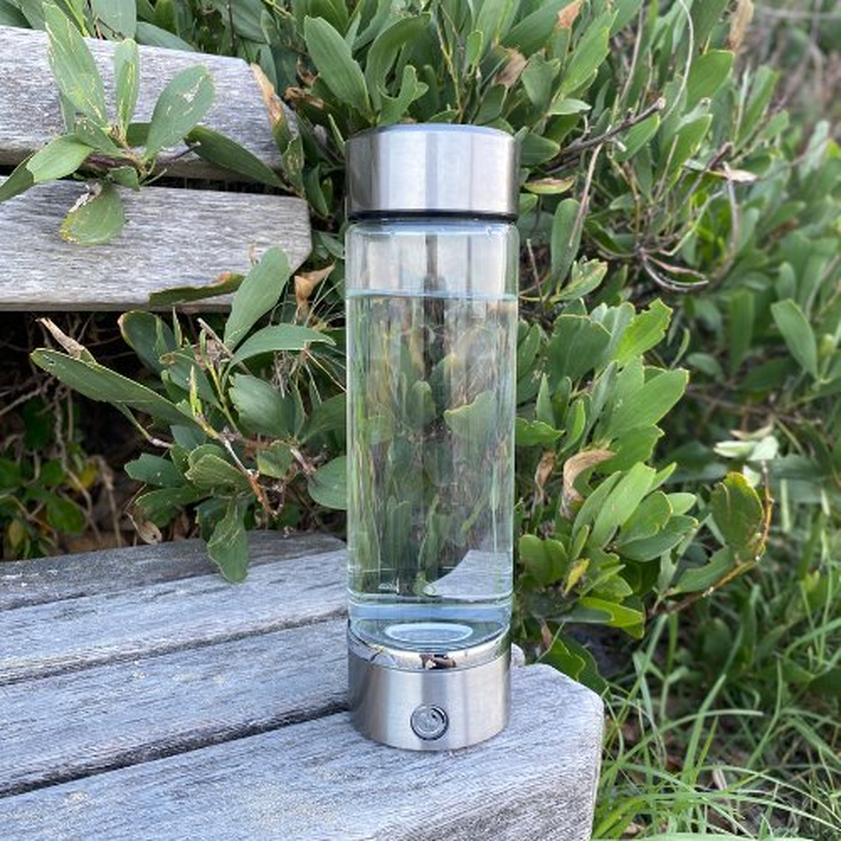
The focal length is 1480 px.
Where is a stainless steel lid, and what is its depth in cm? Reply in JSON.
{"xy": [433, 170], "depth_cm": 51.5}
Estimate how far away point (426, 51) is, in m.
0.703
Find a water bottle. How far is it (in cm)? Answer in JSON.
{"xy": [431, 433], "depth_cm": 58.1}
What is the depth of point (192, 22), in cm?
74.4
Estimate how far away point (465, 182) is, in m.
0.517
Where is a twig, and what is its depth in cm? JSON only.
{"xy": [611, 132], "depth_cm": 72.1}
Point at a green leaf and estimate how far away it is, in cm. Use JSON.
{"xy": [106, 386], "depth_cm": 62.6}
